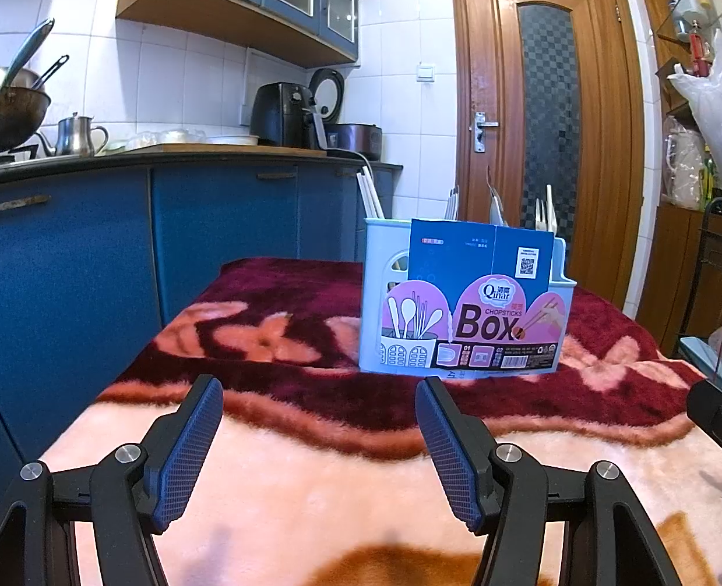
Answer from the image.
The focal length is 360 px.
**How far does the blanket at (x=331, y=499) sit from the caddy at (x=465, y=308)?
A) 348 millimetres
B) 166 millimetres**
B) 166 millimetres

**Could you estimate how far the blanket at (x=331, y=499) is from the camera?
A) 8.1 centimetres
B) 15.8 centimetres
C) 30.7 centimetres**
B) 15.8 centimetres

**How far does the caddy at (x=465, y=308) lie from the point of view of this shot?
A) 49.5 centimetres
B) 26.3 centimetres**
B) 26.3 centimetres

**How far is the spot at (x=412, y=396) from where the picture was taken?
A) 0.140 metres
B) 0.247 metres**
B) 0.247 metres

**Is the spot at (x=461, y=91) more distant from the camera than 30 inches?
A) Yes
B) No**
A) Yes

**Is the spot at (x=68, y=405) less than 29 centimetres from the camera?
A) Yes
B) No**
B) No

